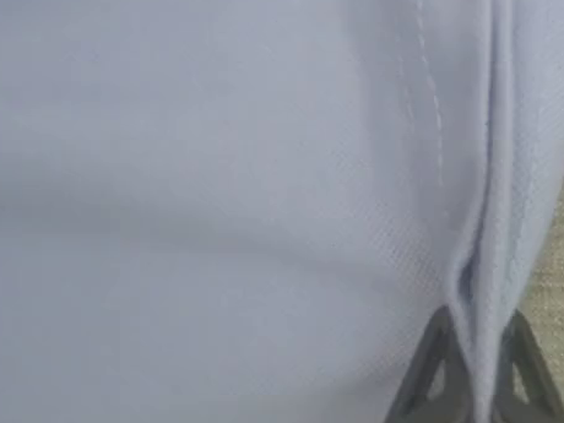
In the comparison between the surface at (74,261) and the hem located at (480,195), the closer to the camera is the hem located at (480,195).
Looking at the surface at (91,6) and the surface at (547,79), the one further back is the surface at (91,6).
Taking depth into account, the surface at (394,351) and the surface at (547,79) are five centimetres apart.
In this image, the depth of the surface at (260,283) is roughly eleven centimetres.
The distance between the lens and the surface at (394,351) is ten centimetres.
